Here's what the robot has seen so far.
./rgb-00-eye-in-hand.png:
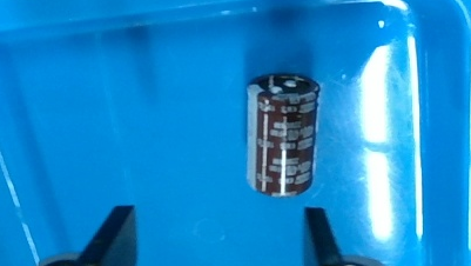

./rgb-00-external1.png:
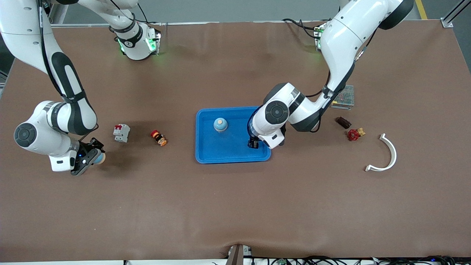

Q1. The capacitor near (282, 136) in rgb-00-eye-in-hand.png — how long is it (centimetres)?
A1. 5.1

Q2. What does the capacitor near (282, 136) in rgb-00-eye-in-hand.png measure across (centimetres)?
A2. 2.8

